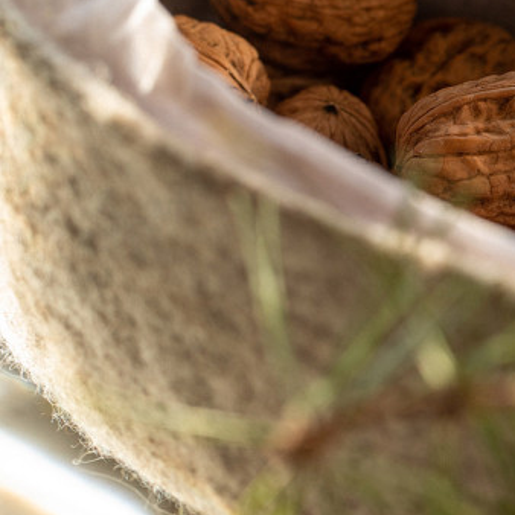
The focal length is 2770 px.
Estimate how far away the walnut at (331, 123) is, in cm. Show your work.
Edge pixels: (275, 107), (386, 164)
Physical size ≈ 2.4 cm
Apparent size = sqrt((386 - 275)^2 + (164 - 107)^2) = 125 px
Depth = focal length * physical size / apparent size = 2770 * 2.4 / 125 = 53.2 cm
